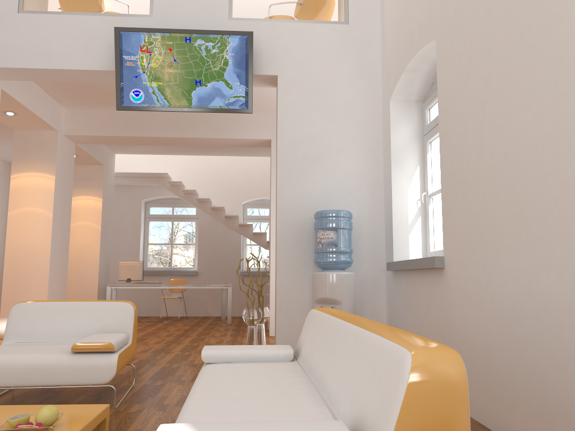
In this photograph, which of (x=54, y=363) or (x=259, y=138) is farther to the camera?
(x=259, y=138)

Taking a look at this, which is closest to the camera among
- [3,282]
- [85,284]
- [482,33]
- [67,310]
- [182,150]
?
[482,33]

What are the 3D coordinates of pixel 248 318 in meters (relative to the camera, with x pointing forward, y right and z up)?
(4.94, -0.39, -1.02)

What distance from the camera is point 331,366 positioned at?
2.04m

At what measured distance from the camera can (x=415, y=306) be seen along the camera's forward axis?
412cm

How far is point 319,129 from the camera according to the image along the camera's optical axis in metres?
5.26

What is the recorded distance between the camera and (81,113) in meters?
7.60

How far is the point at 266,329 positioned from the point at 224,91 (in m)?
4.57

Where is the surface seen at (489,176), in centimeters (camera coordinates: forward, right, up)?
(284, 115, 22)

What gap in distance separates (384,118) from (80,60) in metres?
3.24

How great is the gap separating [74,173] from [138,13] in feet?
16.5

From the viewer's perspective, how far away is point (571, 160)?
6.88 feet

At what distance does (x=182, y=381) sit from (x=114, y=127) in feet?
15.7

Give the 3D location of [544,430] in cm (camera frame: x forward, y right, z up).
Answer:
(227, 117, -98)

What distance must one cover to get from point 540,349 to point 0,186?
11.4 meters

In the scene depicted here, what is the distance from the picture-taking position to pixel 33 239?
7.13 metres

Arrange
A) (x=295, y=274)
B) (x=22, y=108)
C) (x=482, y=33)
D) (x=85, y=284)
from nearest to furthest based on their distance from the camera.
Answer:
(x=482, y=33)
(x=295, y=274)
(x=22, y=108)
(x=85, y=284)

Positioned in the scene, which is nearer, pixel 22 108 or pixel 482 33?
pixel 482 33

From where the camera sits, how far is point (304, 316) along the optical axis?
16.4 feet

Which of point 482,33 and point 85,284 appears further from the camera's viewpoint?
point 85,284

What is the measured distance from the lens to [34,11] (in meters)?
5.24

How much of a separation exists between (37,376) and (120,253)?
333 inches

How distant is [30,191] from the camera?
721 centimetres
